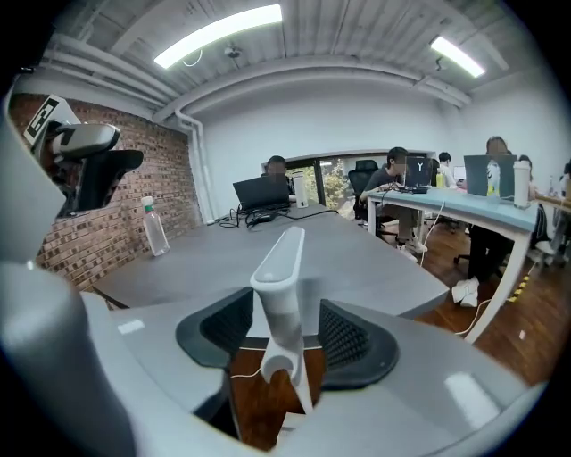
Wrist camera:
Give the depth of the point at 275,205 relative to the camera. In millimeters, please. Number only. -> 931
If I'm looking through this camera, how far away is the point at 221,177 in millimeters? Number only. -> 2077
Give me the direct distance from the point at 332,161 to the point at 275,205. In millimeters, please. Number only. -> 1762
Find out if the point at 319,141 is farther than 1100 mm from the camera
(yes/no) -> yes
Depth to the point at 393,211, please. In millimeters, please. Number only. -> 1170
